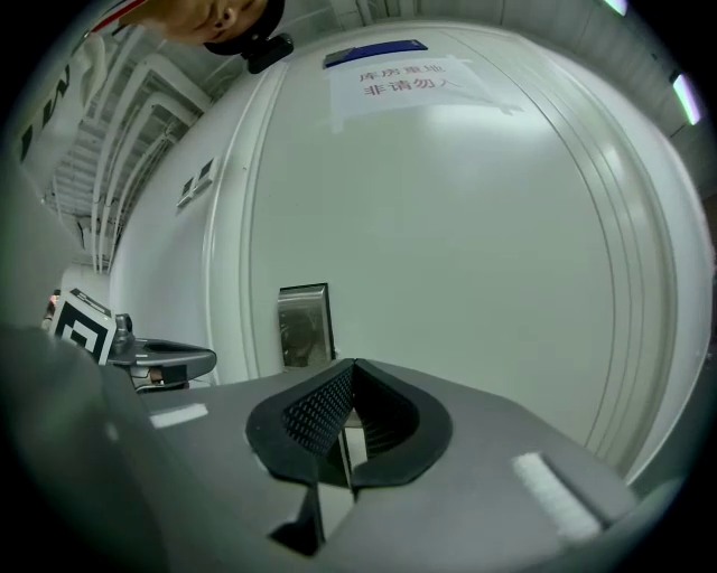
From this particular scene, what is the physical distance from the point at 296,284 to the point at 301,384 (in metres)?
0.152

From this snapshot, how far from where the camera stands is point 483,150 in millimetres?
159

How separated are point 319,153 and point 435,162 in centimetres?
16.6

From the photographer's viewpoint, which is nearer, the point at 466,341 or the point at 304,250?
the point at 466,341

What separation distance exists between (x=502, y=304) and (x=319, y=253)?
8.56 inches

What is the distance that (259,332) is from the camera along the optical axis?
0.718ft

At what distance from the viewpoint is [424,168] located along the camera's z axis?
0.584 ft

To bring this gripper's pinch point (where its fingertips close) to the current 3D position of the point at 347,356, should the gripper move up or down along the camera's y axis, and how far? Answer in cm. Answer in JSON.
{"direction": "down", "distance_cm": 3.3}

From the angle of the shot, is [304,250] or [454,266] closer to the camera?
[454,266]

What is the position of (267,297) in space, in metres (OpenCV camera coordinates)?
(-0.127, 0.020, 0.219)

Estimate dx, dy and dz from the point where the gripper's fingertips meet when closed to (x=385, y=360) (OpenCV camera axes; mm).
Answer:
(37, 34, 69)

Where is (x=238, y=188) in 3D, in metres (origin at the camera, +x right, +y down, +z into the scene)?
(-0.223, -0.174, 0.250)

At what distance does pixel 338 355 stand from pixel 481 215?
0.755ft

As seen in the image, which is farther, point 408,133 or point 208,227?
point 208,227

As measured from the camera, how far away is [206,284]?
0.754ft

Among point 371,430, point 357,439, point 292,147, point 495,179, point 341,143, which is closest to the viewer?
point 371,430

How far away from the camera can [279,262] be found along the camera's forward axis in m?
0.217

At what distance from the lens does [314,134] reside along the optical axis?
225 millimetres

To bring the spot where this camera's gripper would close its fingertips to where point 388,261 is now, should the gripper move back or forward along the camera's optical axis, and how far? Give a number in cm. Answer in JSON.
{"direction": "forward", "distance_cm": 7.6}

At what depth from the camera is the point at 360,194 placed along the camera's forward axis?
0.196 m

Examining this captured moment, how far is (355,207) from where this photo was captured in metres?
0.196

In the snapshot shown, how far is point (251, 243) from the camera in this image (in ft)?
0.769

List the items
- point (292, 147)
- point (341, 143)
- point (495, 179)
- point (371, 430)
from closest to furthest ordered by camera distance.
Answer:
point (371, 430) → point (495, 179) → point (341, 143) → point (292, 147)

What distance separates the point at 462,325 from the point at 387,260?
10.7 cm

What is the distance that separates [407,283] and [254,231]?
0.776 feet

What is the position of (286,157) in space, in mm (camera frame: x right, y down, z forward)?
(-122, -212, 234)

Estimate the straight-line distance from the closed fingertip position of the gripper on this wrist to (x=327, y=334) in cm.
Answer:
8.5
